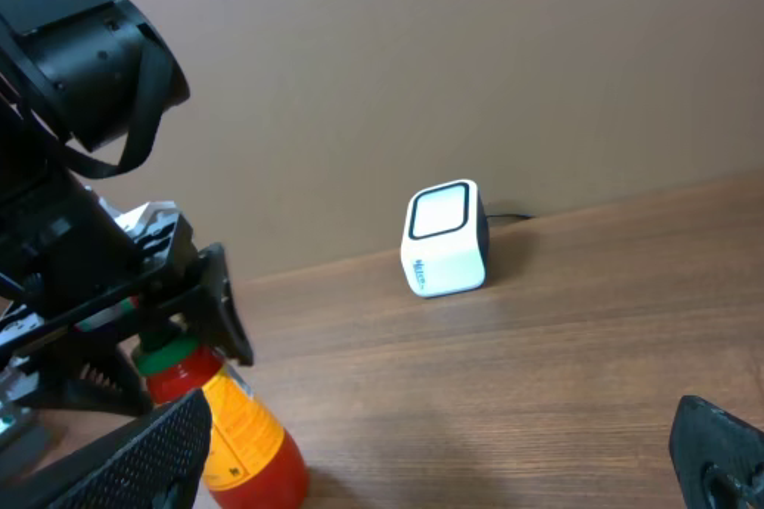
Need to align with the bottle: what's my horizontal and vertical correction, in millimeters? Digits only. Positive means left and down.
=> [122, 193]
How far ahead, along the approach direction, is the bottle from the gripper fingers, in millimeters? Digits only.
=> 146
